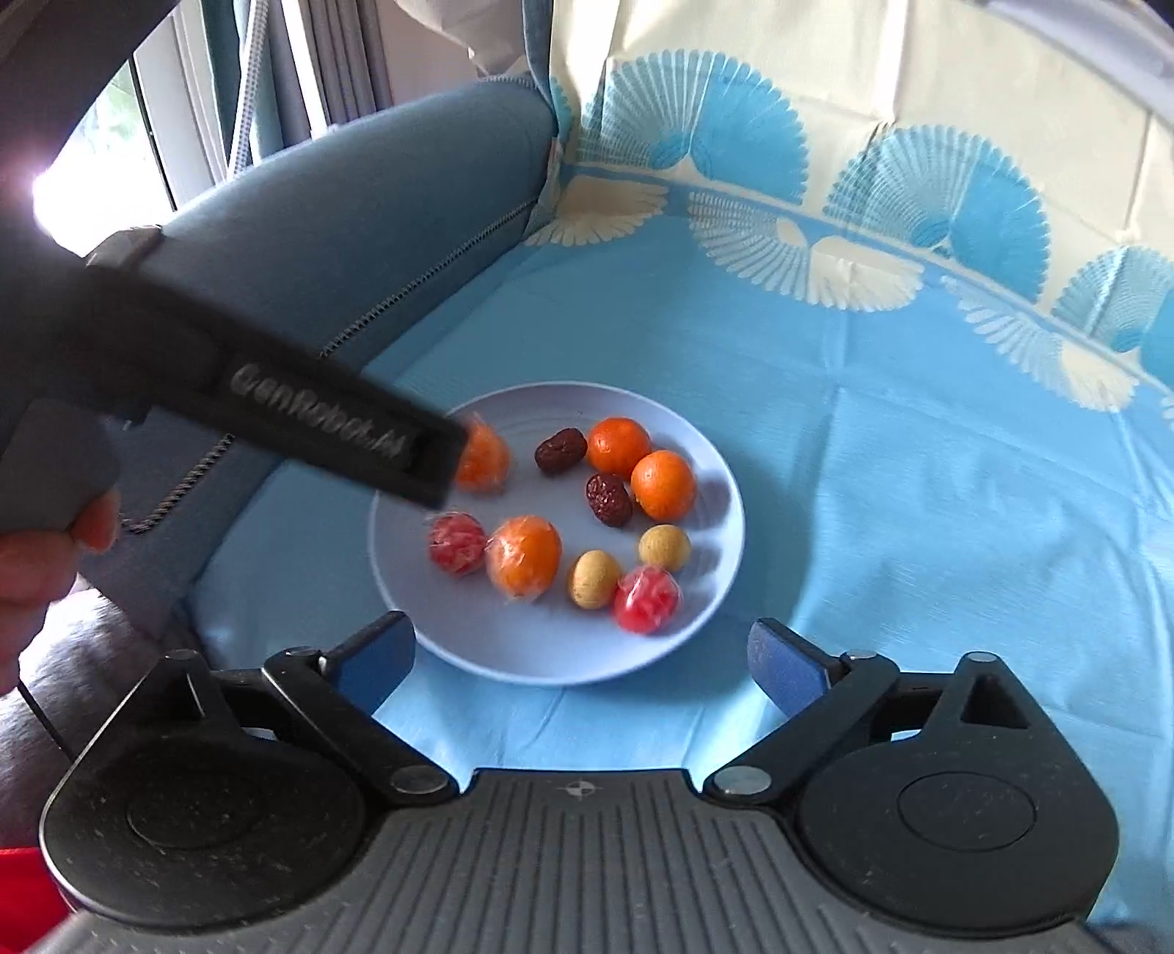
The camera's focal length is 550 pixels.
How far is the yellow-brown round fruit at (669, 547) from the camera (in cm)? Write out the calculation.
Actual span ≈ 2.6 cm
Edge pixels: (640, 538), (689, 554)
Span in pixels = √((689 − 640)² + (554 − 538)²) = 52 px
Distance from the camera = focal length × actual span ÷ span in pixels = 550 × 2.6 ÷ 52 = 27.5 cm
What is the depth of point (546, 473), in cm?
32.0
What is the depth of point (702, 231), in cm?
52.2
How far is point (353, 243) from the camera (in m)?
0.35
